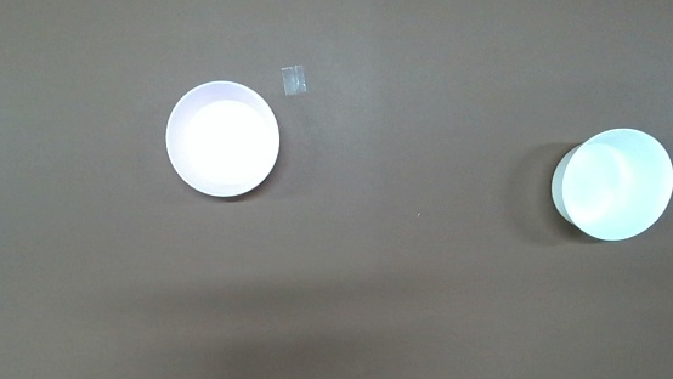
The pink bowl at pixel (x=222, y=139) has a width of 12.5 cm.
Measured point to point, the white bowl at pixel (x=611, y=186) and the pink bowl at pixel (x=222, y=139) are 44.6 cm apart.
